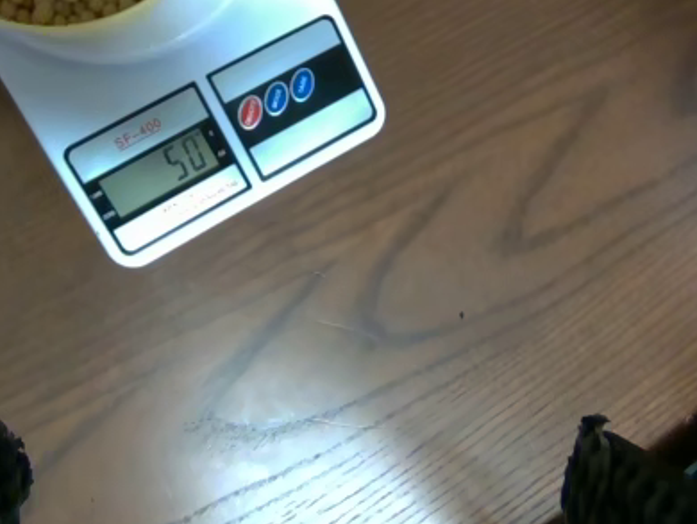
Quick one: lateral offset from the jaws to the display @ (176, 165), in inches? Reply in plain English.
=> To line the gripper up with the display @ (176, 165), it needs to move 2.3 in to the left.
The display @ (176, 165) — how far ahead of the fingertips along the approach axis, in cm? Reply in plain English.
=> The display @ (176, 165) lies ahead of the gripper tips, along the gripper axis, by 19.1 cm.
